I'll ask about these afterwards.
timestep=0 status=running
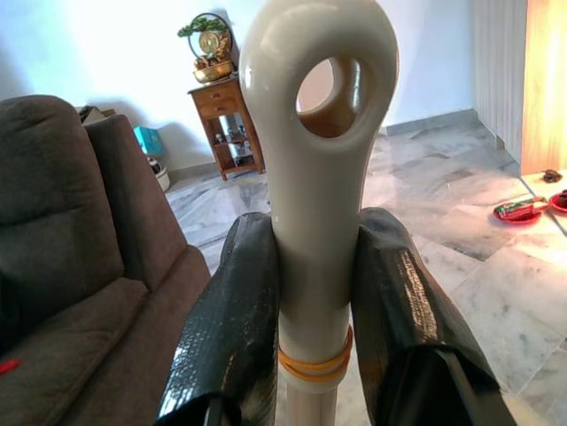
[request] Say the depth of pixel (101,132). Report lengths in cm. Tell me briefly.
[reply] 78.3 centimetres or so.
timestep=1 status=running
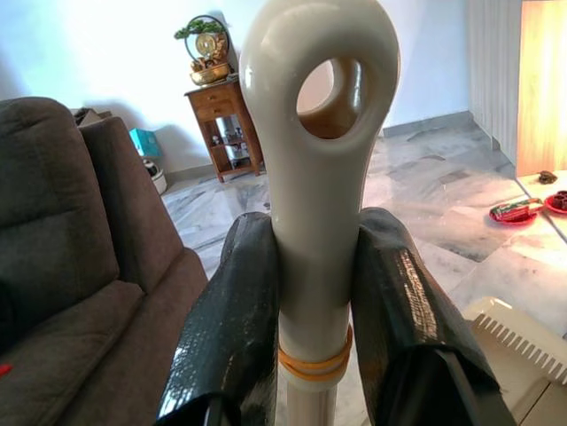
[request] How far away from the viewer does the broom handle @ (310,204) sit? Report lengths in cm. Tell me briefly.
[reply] 7.3 centimetres or so.
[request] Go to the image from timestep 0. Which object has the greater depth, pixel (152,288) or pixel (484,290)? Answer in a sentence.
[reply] Pixel (484,290) is further.
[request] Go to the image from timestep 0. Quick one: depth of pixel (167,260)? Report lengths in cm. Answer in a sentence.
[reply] Its depth is about 86.1 centimetres.
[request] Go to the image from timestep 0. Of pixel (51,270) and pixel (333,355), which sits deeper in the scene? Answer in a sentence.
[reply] Pixel (51,270) lies farther out.
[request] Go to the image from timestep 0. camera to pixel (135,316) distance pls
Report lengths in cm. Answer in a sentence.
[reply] The camera is 77.3 centimetres from pixel (135,316).
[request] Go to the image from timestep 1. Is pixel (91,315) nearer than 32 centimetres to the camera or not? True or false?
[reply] False.
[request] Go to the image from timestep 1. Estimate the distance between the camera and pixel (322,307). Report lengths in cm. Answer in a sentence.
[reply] It's roughly 8.9 centimetres from the lens.
